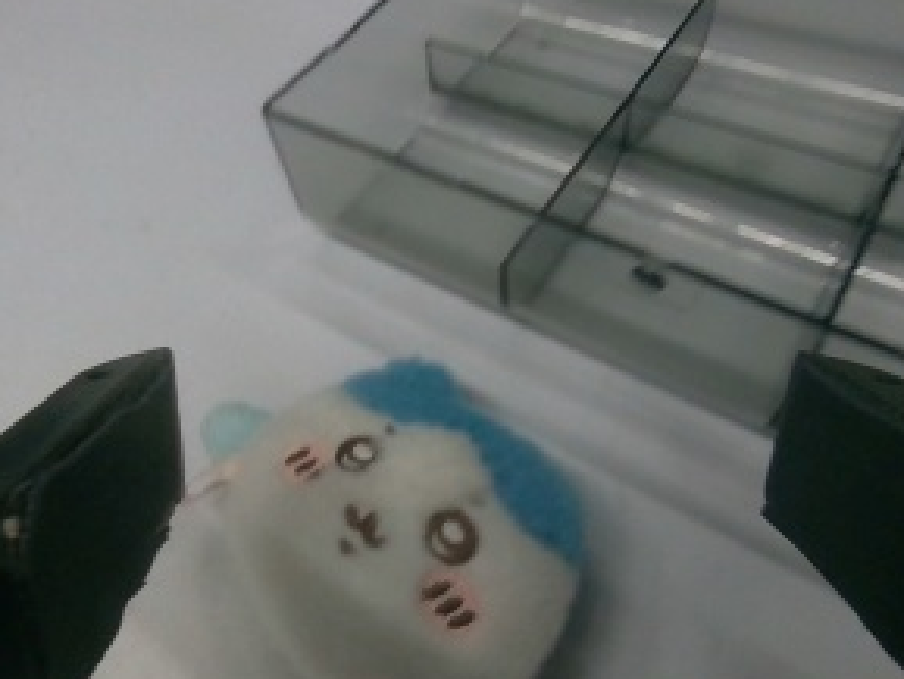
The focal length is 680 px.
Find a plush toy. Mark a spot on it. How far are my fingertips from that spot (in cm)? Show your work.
Where the fingertips would meet: at (459, 386), depth ~ 11.2 cm
Plush toy: at (398, 514), depth ~ 10.7 cm
Ahead = object depth - fingertip depth = 10.7 - 11.2 = -0.5 cm
Right of the fingertips ~ -1.0 cm
Down from the fingertips ~ 2.0 cm
Straight-line distance = sqrt(ahead**2 + right**2 + down**2) = sqrt((-0.5)**2 + (-1.0)**2 + 2.0**2) = 2.3 cm
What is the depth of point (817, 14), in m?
0.183
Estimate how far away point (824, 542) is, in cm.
8.0
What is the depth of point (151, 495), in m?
0.079
